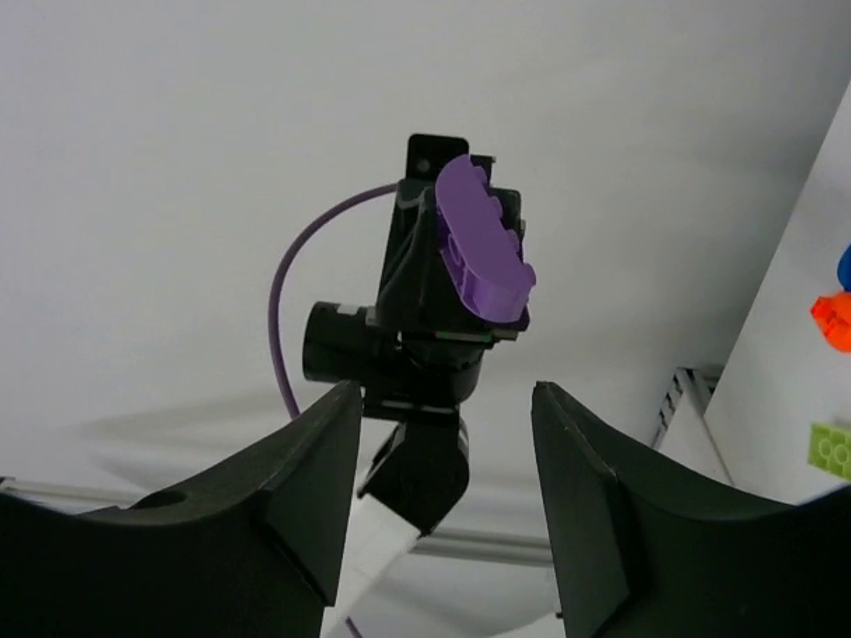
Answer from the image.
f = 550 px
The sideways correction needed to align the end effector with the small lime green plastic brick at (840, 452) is 26.4 centimetres right.
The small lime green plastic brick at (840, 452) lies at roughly 36.9 centimetres from the camera.
